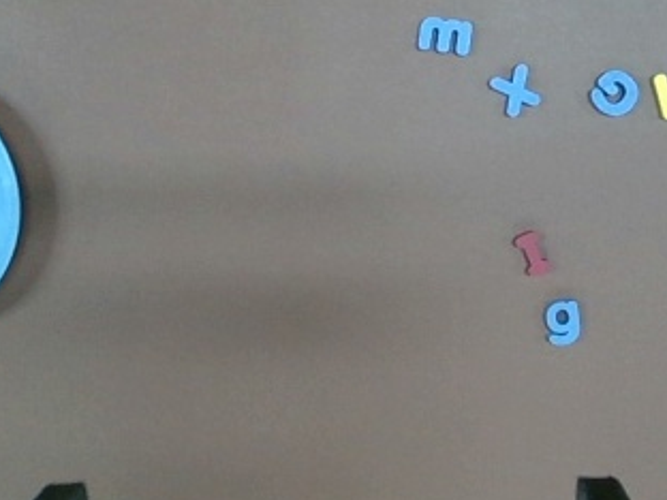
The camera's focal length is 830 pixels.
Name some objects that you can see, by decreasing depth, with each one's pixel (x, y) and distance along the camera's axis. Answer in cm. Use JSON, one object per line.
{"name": "blue letter", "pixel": [563, 323], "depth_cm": 61.2}
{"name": "blue letter", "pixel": [439, 35], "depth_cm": 59.4}
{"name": "blue letter", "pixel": [514, 88], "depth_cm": 59.3}
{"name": "blue letter", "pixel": [616, 92], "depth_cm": 59.0}

